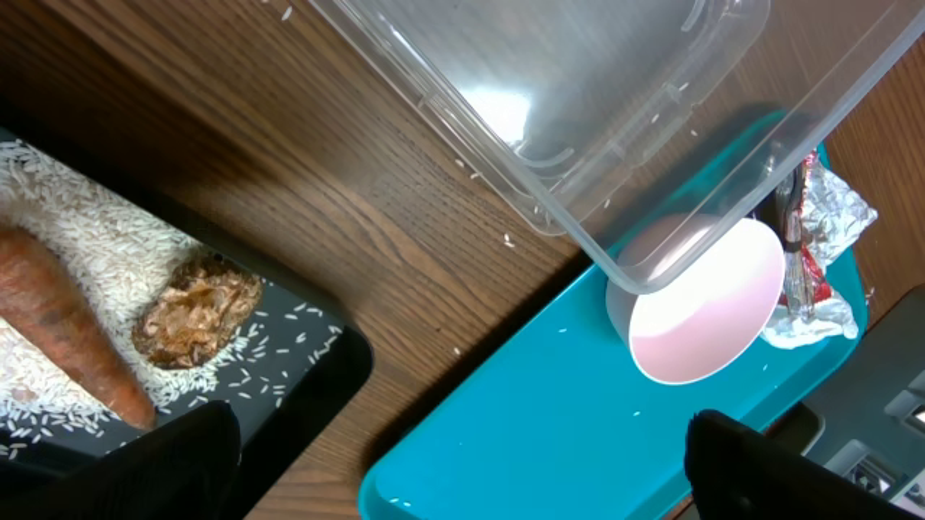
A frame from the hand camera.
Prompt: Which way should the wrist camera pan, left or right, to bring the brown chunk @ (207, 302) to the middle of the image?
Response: left

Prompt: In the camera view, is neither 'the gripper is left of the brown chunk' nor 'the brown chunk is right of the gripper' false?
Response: no

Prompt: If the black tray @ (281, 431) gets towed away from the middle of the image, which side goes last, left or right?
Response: right

